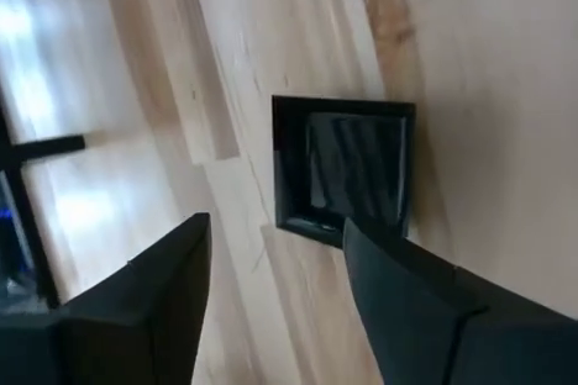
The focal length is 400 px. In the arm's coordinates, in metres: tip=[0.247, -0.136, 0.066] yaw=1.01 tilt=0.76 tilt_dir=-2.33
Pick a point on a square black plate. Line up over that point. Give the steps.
Square black plate: pixel (341, 138)
Where the gripper would land: (383, 190)
Error right in the picture ≈ -0.019 m
Error up in the picture ≈ 0.019 m
Picture right, in the arm's axes = (cos(yaw), sin(yaw)) = (cos(1.01), sin(1.01)) = (0.532, 0.847)
Picture up, in the arm's axes = (-sin(yaw), cos(yaw)) = (-0.847, 0.532)
Move = error right × picture right + error up × picture up = -0.019 × (0.532, 0.847) + 0.019 × (-0.847, 0.532) = (-0.026, -0.006) m
Target = tip + move = (0.247, -0.136) + (-0.026, -0.006) = (0.221, -0.142) m
Length of the move = √((-0.026)² + (-0.006)²) = 0.027 m
Already lined up (within 0.02 m)? 0.027 ≥ 0.02, so no
